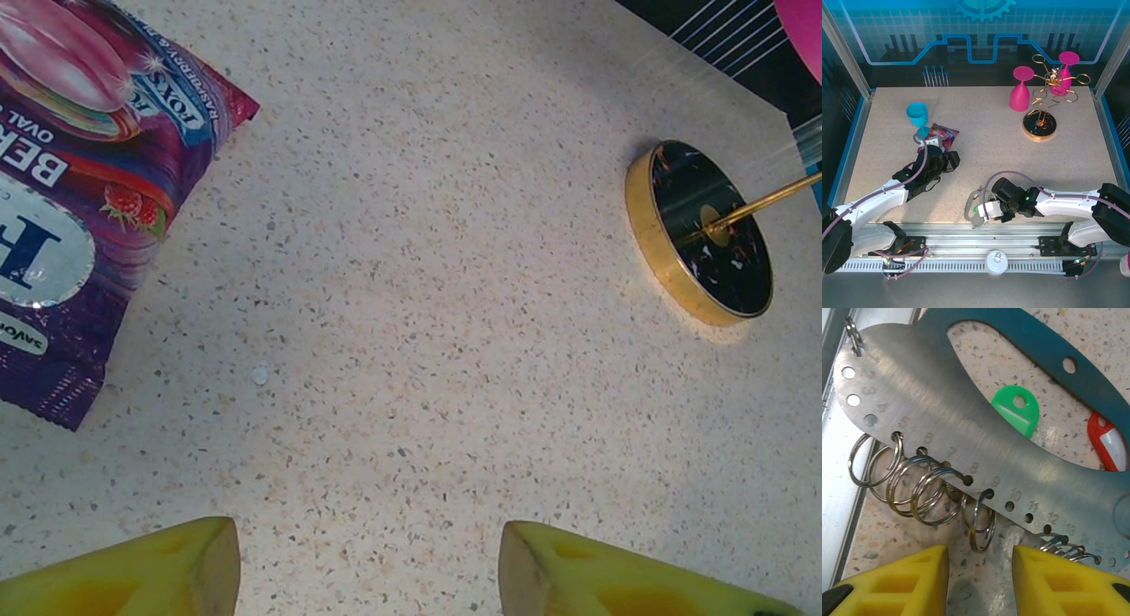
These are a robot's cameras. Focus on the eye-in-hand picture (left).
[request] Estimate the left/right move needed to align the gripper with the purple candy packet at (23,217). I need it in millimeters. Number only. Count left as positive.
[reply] 111
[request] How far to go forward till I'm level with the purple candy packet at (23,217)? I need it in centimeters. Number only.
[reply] 10.6
